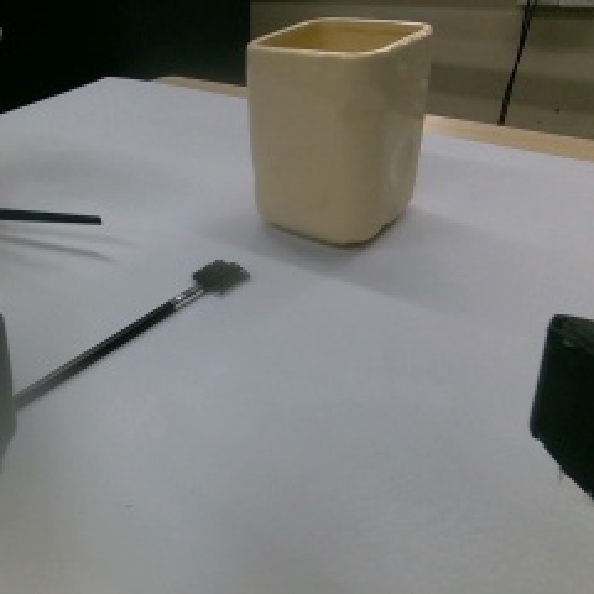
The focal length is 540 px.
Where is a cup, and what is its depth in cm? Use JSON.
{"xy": [335, 122], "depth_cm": 27.0}
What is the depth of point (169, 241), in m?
0.345
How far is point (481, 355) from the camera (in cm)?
23.9
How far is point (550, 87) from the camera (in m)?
1.280
